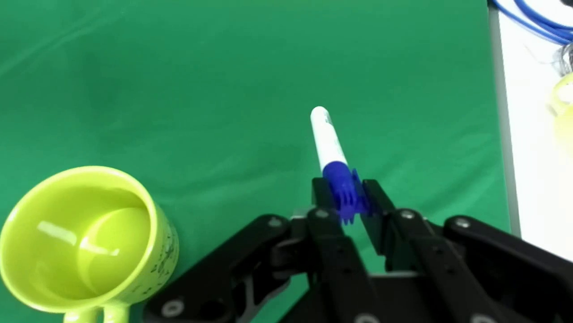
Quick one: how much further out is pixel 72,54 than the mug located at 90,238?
7.4 cm behind.
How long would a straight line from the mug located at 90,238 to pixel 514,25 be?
~60.2 cm
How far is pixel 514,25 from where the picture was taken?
That's 48.5 cm.
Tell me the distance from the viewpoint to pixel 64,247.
Estimated at 24.5 cm.
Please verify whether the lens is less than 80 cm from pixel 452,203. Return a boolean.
True
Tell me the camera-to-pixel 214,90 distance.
Roughly 35.2 cm.
